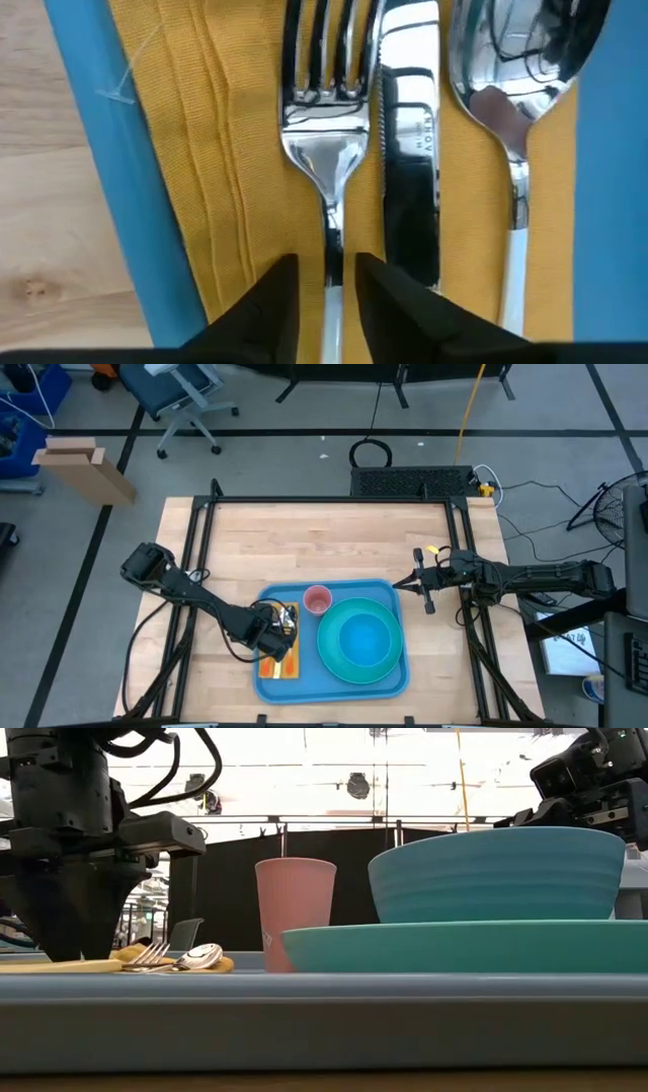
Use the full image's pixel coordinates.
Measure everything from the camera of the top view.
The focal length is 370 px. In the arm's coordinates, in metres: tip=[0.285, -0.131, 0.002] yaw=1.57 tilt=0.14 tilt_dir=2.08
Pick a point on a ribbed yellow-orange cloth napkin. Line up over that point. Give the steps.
Ribbed yellow-orange cloth napkin: at (208, 141)
Spot straight below the gripper: (324, 264)
Gap right in the picture: about -0.031 m
Gap up in the picture: about 0.037 m
Picture right, in the arm's axes = (cos(yaw), sin(yaw)) = (cos(1.57), sin(1.57)) = (0.001, 1.000)
Picture up, in the arm's axes = (-sin(yaw), cos(yaw)) = (-1.000, 0.001)
Move = gap right * picture right + gap up * picture up = -0.031 * (0.001, 1.000) + 0.037 * (-1.000, 0.001) = (-0.037, -0.031) m
New position = tip + move = (0.285, -0.131) + (-0.037, -0.031) = (0.248, -0.162) m
Distance to move = sqrt((-0.037)^2 + (-0.031)^2) = 0.048 m
Lined up before the move (within 0.02 m)? 0.048 >= 0.02, so no
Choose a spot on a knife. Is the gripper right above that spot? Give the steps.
Knife: at (408, 128)
Spot straight below the gripper: (324, 264)
Gap right in the picture: about 0.023 m
Gap up in the picture: about 0.040 m
Picture right, in the arm's axes = (cos(yaw), sin(yaw)) = (cos(1.57), sin(1.57)) = (0.001, 1.000)
Picture up, in the arm's axes = (-sin(yaw), cos(yaw)) = (-1.000, 0.001)
Move = gap right * picture right + gap up * picture up = 0.023 * (0.001, 1.000) + 0.040 * (-1.000, 0.001) = (-0.040, 0.023) m
New position = tip + move = (0.285, -0.131) + (-0.040, 0.023) = (0.245, -0.108) m
Distance to move = sqrt((-0.040)^2 + 0.023^2) = 0.046 m
Lined up (within 0.02 m)? 0.046 >= 0.02, so no
